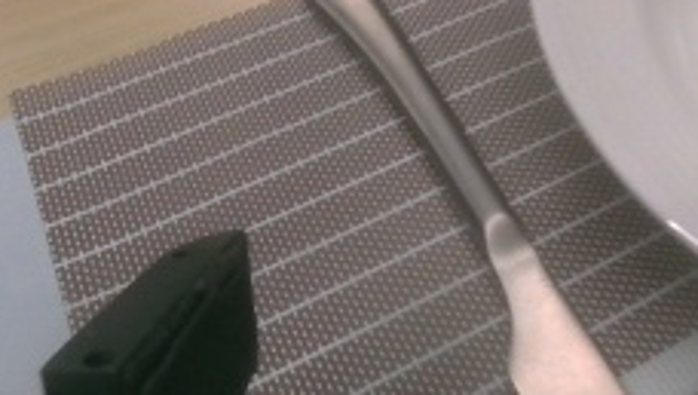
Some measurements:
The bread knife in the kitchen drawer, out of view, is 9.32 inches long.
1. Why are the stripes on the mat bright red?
They aren't red; they're whitish.
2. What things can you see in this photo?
A metal knife, part of a white dish, a woven striped mat, and a dark gripper finger on a partly wood-coloured surface.
3. How far into the scene is the striped placemat @ (243, 136), counting from the camera? Roughly is fine. Spell it out.
nineteen centimetres
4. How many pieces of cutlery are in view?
There is one piece of cutlery in view.
5. How far is the steel table knife @ (503, 240) from me, looking through this camera? Roughly is fine. Spell it out.
sixteen centimetres
6. How far from the striped placemat @ (243, 136) is the steel table knife @ (503, 240)? Roughly is fine. Spell it out.
eight centimetres
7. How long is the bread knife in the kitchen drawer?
9.32 inches
